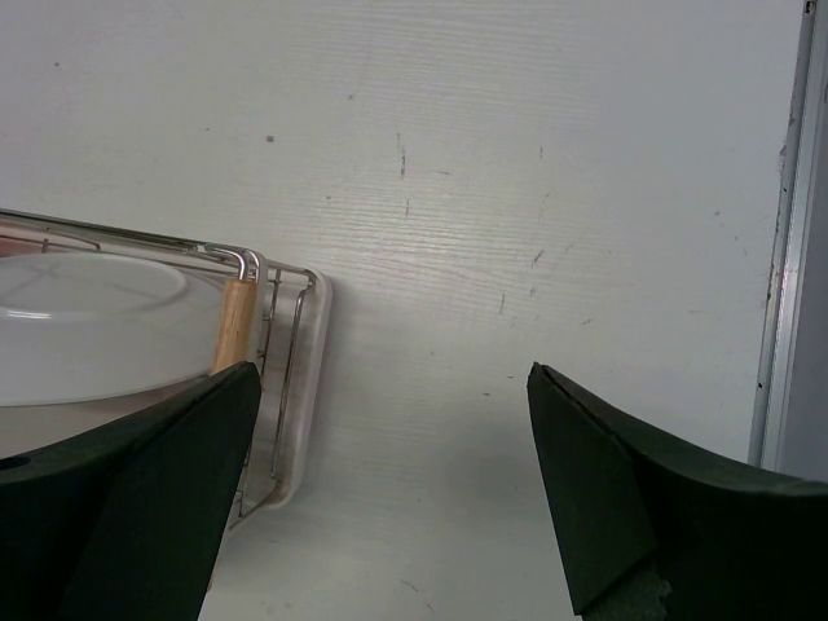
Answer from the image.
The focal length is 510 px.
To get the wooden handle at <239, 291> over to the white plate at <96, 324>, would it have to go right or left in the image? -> Left.
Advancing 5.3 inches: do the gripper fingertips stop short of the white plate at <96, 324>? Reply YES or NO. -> NO.
